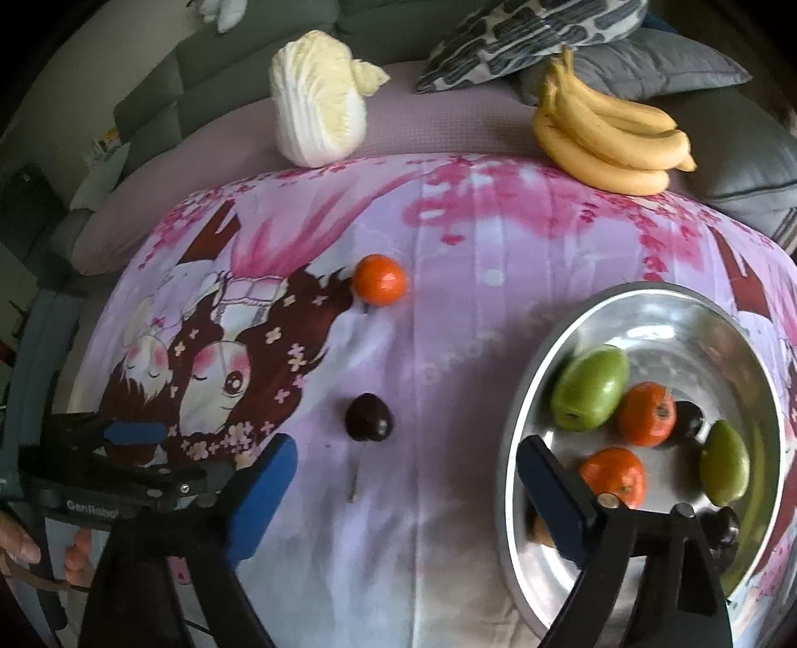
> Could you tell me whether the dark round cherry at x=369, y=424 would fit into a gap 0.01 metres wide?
No.
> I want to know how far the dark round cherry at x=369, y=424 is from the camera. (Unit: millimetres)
Somewhere near 165 millimetres.
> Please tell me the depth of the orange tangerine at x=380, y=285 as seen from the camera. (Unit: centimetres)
Maybe 19.3 centimetres.
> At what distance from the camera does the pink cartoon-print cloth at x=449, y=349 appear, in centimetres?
It's about 18.8 centimetres away.
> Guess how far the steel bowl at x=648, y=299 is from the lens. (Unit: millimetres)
Roughly 147 millimetres.
